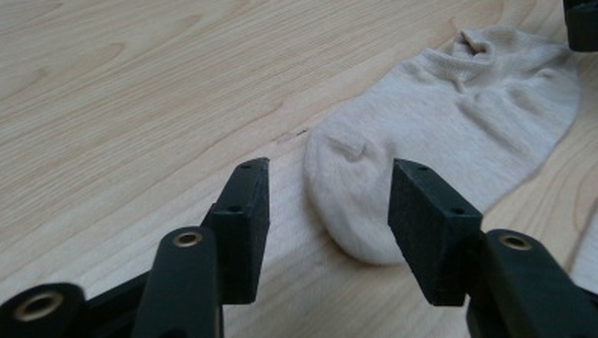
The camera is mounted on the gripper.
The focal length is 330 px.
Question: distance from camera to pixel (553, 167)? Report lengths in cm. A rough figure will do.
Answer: ~15 centimeters.

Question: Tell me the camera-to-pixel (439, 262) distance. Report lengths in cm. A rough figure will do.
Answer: ~7 centimeters.

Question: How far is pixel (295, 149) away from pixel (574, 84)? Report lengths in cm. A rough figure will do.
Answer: ~16 centimeters.

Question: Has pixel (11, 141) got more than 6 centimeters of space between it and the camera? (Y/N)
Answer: Y.

